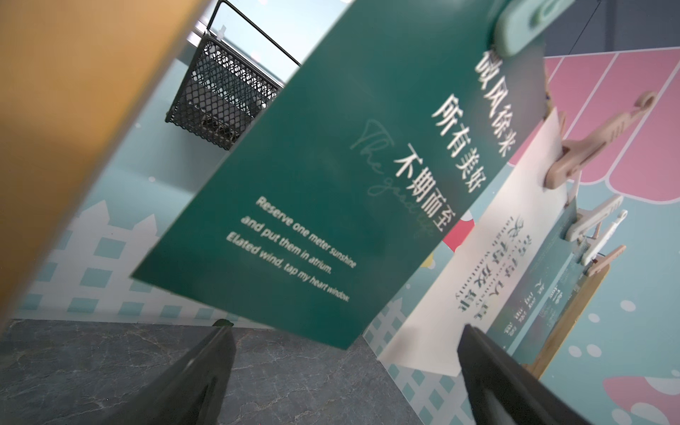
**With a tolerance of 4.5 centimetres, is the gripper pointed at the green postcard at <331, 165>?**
No.

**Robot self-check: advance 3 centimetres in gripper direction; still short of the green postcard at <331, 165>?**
No.

